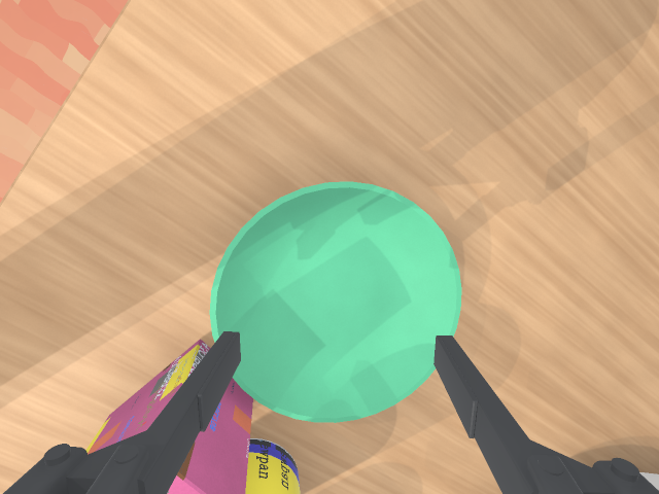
Camera-to-box located at (211, 449) range? Answer in mm. Number only.
=> 150
Which sits closer to the camera, the spot at pixel (530, 388) or the spot at pixel (472, 13), in this frame?
=> spot at pixel (472, 13)
What is the depth value of the bowl located at (337, 301)? Answer in mm. Number only.
=> 212
How much distance separates the camera from the spot at pixel (313, 252)? Answer in mm. Number only.
=> 203
Distance of the spot at pixel (331, 249) from the lens? Answer in mm. Number only.
=> 204
Of the spot at pixel (443, 256) and the spot at pixel (409, 477), is the latter farther from the camera? Answer yes or no.
=> Yes
